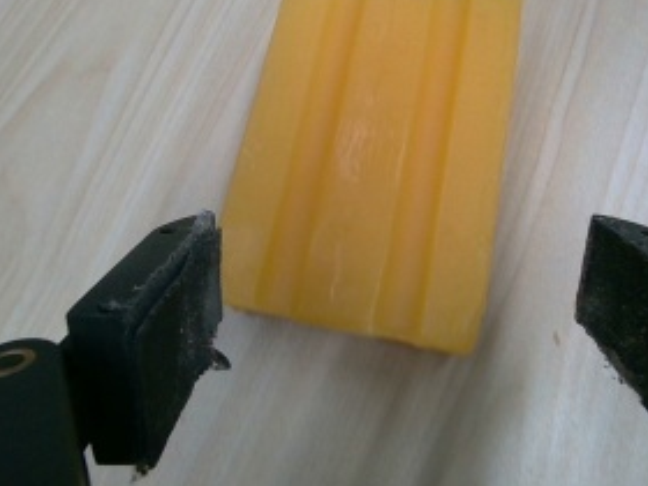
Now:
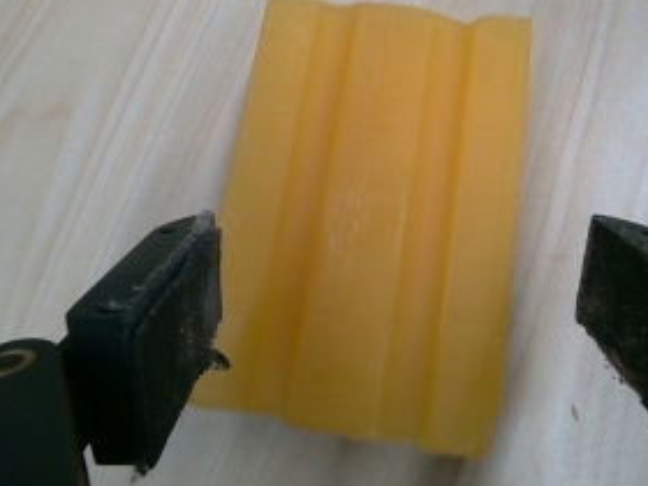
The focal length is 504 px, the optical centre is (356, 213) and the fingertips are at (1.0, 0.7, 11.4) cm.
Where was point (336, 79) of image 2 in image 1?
[349, 32]
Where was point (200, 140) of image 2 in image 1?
[224, 94]
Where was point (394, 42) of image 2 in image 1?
[401, 3]
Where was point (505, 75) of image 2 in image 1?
[498, 30]
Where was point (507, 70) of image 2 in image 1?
[500, 26]
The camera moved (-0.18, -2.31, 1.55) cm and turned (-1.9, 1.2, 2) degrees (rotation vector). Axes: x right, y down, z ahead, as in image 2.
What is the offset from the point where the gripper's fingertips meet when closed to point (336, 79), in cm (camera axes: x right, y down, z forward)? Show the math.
Match in image 1: (349, 32)
Lens distortion: small
Corrected for the turn = (349, 32) rotated by (1.9, -1.2, -2) degrees = (332, 13)
Shift in y = 13 - 79 = -66 px
Pixels from centre = 13 - 213 = -200 px
Depth = (focal length · move down - pixels from centre · move ahead) / shift = (504 · (-2.31) - (-200) · 1.55) / (-66) = (-1164.24 - (-310)) / (-66) = -854.24 / (-66) = 12.9 cm
Right of the camera = (x - centre x) · depth / focal length = (336 - 356) · 12.9 / 504 = -0.5 cm
Down from the camera = (y - centre y) · depth / focal length = (79 - 213) · 12.9 / 504 = -3.4 cm
From the fingertips = (right, down, depth) - fingertips = (-0.5, -3.4, 12.9) - (1.0, 0.7, 11.4) = (-1.5, -4.1, 1.5) cm
Between the fingers? no
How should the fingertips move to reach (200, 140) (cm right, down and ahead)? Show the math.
Match in image 1: (224, 94)
Lens distortion: small
Corrected for the turn = (224, 94) rotated by (1.9, -1.2, -2) degrees = (207, 80)
Shift in y = 80 - 140 = -60 px
Pixels from centre = 80 - 213 = -133 px
Depth = (focal length · move down - pixels from centre · move ahead) / shift = (504 · (-2.31) - (-133) · 1.55) / (-60) = (-1164.24 - (-206.15)) / (-60) = -958.09 / (-60) = 16.0 cm
Right of the camera = (x - centre x) · depth / focal length = (200 - 356) · 16.0 / 504 = -5.0 cm
Down from the camera = (y - centre y) · depth / focal length = (140 - 213) · 16.0 / 504 = -2.3 cm
From the fingertips = (right, down, depth) - fingertips = (-5.0, -2.3, 16.0) - (1.0, 0.7, 11.4) = (-6.0, -3.0, 4.6) cm
Between the fingers? no
